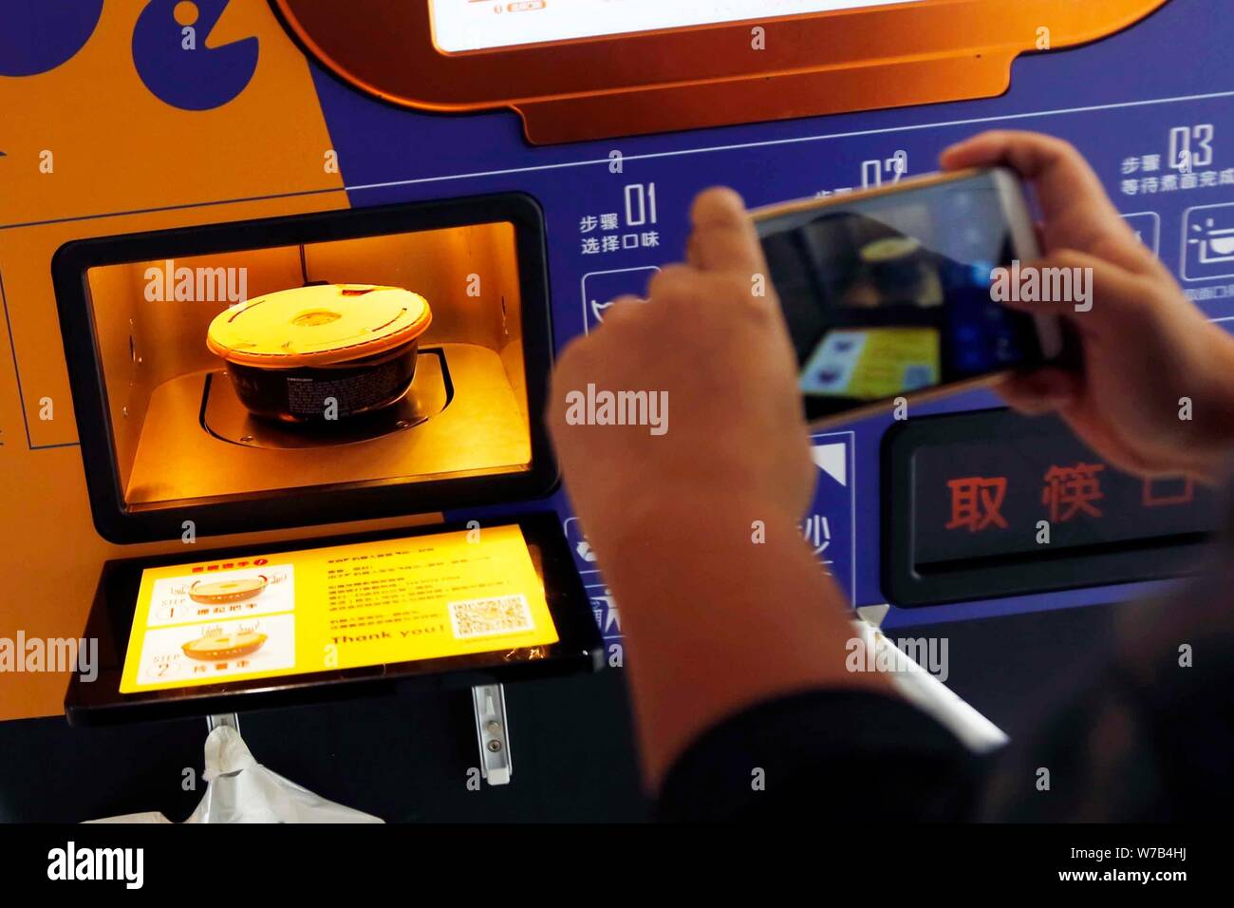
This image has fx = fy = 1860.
In this image, the white plastic bag near <252, 792> is behind the smartphone near <905, 290> by roughly 0.159 m.
From the viewpoint of this photo, the yellow instruction card is 1.073 m away.
From the white plastic bag near <252, 792> to the orange bowl lid near <317, 324> it is 0.317 m.
Along the camera's viewing axis, the orange bowl lid is 1.136 m out.
